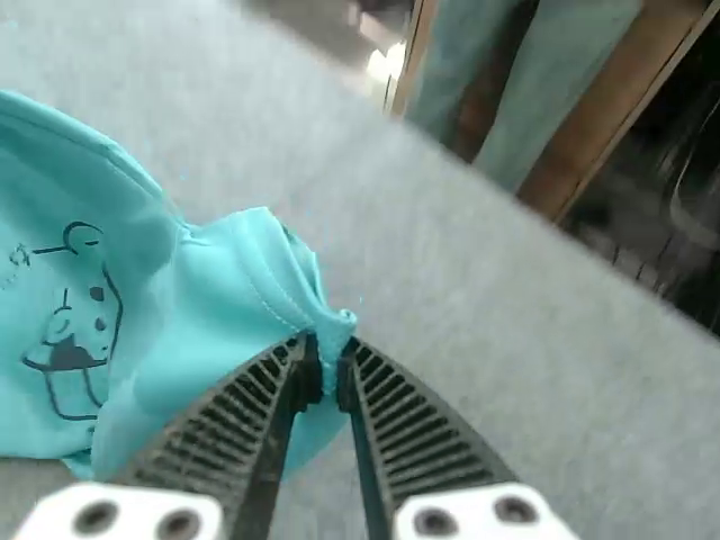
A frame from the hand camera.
What's the camera's distance to the spot at column 152, row 78 in centimeters?
Answer:
It's about 46.5 cm away.
Is it the case that the spot at column 149, row 522 is closer to the camera than the spot at column 297, row 132? Reply YES or NO.
Answer:
YES
how far away is the spot at column 618, row 321 from the camera in this shot
Give it in centimeters.
Answer:
It's 39.5 cm away.
